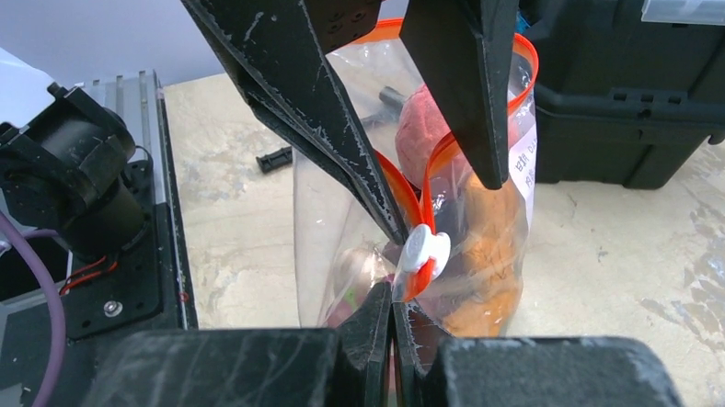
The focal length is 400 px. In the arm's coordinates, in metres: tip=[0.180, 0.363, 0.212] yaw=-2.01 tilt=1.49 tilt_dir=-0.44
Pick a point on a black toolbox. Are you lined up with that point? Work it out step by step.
Black toolbox: pixel (657, 49)
Going straight down, the gripper lands at: (390, 289)
Error right in the picture ≈ 0.216 m
Error up in the picture ≈ 0.226 m
Picture right, in the arm's axes = (cos(yaw), sin(yaw)) = (cos(-2.01), sin(-2.01)) = (-0.425, -0.905)
Picture up, in the arm's axes = (-sin(yaw), cos(yaw)) = (0.905, -0.425)
Move = error right · picture right + error up · picture up = 0.216 · (-0.425, -0.905) + 0.226 · (0.905, -0.425) = (0.113, -0.292) m
Goal = tip + move = (0.180, 0.363) + (0.113, -0.292) = (0.293, 0.071) m
Distance to move = √(0.113² + (-0.292)²) = 0.313 m
Lined up (within 0.02 m)? 0.313 ≥ 0.02, so no
